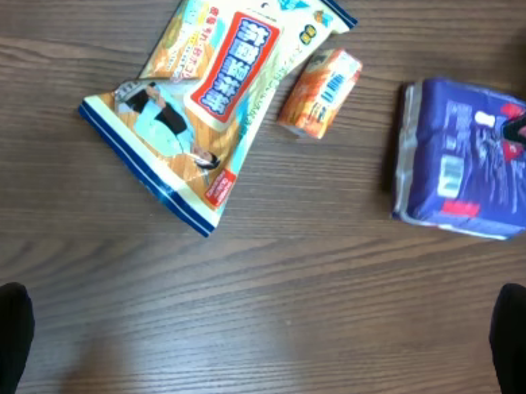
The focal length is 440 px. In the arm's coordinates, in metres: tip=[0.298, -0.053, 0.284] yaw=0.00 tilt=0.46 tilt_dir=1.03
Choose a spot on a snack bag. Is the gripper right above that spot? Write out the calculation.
Snack bag: pixel (176, 120)
Going straight down, the gripper lands at: (170, 178)
Offset right in the image: about 0.004 m
Offset up in the image: about 0.043 m
Image right, in the arm's axes = (cos(yaw), sin(yaw)) = (cos(0.00), sin(0.00)) = (1.000, 0.000)
Image up, in the arm's axes = (-sin(yaw), cos(yaw)) = (0.000, 1.000)
Move = offset right * image right + offset up * image up = 0.004 * (1.000, 0.000) + 0.043 * (0.000, 1.000) = (0.004, 0.043) m
New position = tip + move = (0.298, -0.053) + (0.004, 0.043) = (0.302, -0.010) m
Distance to move = sqrt(0.004^2 + 0.043^2) = 0.043 m
Lined up (within 0.02 m)? 0.043 >= 0.02, so no
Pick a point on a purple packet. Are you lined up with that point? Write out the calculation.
Purple packet: pixel (463, 188)
Going straight down, the gripper lands at: (170, 178)
Offset right in the image: about 0.251 m
Offset up in the image: about -0.012 m
Image right, in the arm's axes = (cos(yaw), sin(yaw)) = (cos(0.00), sin(0.00)) = (1.000, 0.000)
Image up, in the arm's axes = (-sin(yaw), cos(yaw)) = (0.000, 1.000)
Move = offset right * image right + offset up * image up = 0.251 * (1.000, 0.000) + (-0.012) * (0.000, 1.000) = (0.251, -0.012) m
New position = tip + move = (0.298, -0.053) + (0.251, -0.012) = (0.549, -0.065) m
Distance to move = sqrt(0.251^2 + (-0.012)^2) = 0.251 m
Lined up (within 0.02 m)? 0.251 >= 0.02, so no
